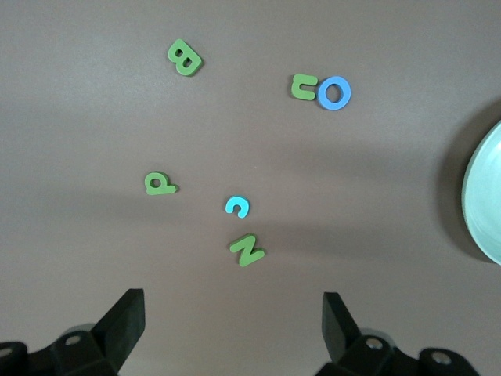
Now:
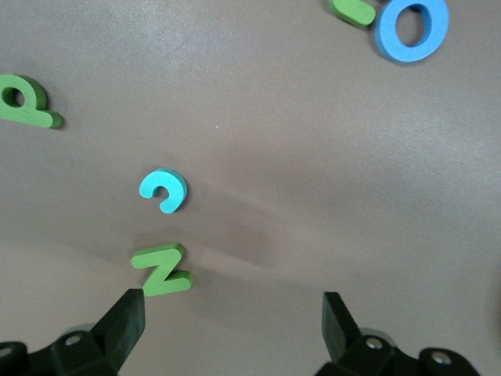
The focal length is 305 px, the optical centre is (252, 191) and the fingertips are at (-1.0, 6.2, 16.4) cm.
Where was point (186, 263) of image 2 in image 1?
[258, 243]
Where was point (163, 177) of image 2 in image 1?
[236, 200]
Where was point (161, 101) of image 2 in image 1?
[225, 162]
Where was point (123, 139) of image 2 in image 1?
[210, 187]
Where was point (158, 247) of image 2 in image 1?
[242, 237]
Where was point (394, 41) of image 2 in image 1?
[328, 102]
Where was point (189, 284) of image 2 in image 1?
[263, 253]
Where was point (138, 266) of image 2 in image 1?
[233, 251]
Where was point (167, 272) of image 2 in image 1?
[250, 250]
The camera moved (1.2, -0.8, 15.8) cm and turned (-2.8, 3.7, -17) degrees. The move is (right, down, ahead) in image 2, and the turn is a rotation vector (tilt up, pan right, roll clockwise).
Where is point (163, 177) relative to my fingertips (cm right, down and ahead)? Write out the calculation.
In image 1: (236, 200)
Lens distortion: small
Corrected for the turn = (236, 200) rotated by (2.8, -3.7, 17) degrees = (217, 177)
Disparity in x = 217 - 163 = 54 px
Pixels from centre = 217 - 252 = -35 px
Depth = (focal length · move right - pixels from centre · move ahead) / disparity = (305 · 1.2 - (-35) · 15.8) / 54 = (366 - (-553)) / 54 = 919 / 54 = 17.0 cm
Right of the camera = (x - centre x) · depth / focal length = (163 - 252) · 17.0 / 305 = -5.0 cm
Down from the camera = (y - centre y) · depth / focal length = (177 - 191) · 17.0 / 305 = -0.8 cm
Offset = (right, down, depth) - fingertips = (-5.0, -0.8, 17.0) - (-1.0, 6.2, 16.4) = (-4.0, -7.0, 0.6) cm
Is that point where the fingertips would close? no
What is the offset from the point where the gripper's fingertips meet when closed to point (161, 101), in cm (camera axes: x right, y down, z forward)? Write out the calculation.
In image 1: (225, 162)
Lens distortion: small
Corrected for the turn = (225, 162) rotated by (2.8, -3.7, 17) degrees = (217, 137)
Disparity in x = 217 - 161 = 56 px
Pixels from centre = 217 - 252 = -35 px
Depth = (focal length · move right - pixels from centre · move ahead) / disparity = (305 · 1.2 - (-35) · 15.8) / 56 = (366 - (-553)) / 56 = 919 / 56 = 16.4 cm
Right of the camera = (x - centre x) · depth / focal length = (161 - 252) · 16.4 / 305 = -4.9 cm
Down from the camera = (y - centre y) · depth / focal length = (101 - 191) · 16.4 / 305 = -4.8 cm
Offset = (right, down, depth) - fingertips = (-4.9, -4.8, 16.4) - (-1.0, 6.2, 16.4) = (-3.9, -11.0, 0.0) cm
Is that point where the fingertips would close? no
